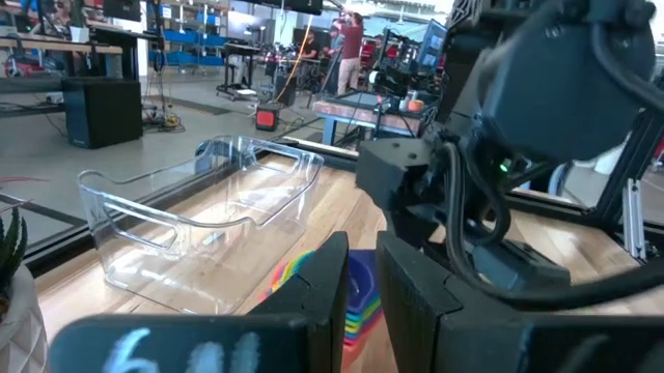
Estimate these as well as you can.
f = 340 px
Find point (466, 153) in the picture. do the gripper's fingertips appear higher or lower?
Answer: lower
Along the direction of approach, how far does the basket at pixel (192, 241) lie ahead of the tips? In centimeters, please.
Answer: about 15.0 centimeters
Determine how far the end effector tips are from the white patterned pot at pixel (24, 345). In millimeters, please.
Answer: about 148 millimeters
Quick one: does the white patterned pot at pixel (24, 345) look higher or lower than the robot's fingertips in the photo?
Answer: lower
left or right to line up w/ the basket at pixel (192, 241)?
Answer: left
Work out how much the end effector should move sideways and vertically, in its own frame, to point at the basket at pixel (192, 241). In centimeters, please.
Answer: 12.8 centimeters left; 8.1 centimeters down
